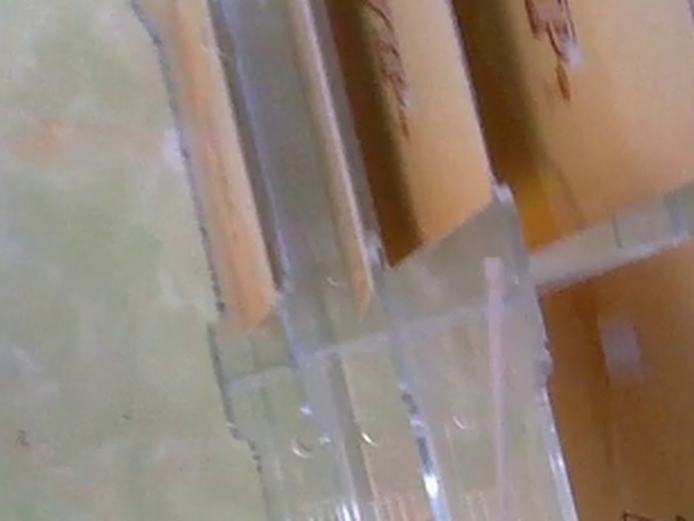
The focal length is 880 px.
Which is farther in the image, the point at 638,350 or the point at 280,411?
the point at 280,411

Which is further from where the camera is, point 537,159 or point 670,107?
point 537,159

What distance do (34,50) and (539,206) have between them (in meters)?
0.164

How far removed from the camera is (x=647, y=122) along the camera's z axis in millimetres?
113

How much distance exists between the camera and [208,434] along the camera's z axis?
0.232 meters

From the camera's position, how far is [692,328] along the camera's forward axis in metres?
0.110

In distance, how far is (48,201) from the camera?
250 millimetres

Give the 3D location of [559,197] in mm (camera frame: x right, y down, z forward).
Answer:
(34, -10, 137)

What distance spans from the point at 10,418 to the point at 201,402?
0.178 feet

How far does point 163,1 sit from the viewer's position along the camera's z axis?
24.4 cm

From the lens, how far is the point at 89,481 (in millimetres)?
240

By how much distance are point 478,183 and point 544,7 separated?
2.8 centimetres

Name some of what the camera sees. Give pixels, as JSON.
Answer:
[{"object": "clear stand", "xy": [343, 425]}]

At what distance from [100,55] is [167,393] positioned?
90 mm

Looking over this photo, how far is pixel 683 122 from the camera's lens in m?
0.107

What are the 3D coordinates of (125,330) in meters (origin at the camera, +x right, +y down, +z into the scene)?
(-0.057, 0.019, 0.241)

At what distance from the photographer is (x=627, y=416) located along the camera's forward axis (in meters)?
0.128

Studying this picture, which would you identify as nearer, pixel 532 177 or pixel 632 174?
pixel 632 174
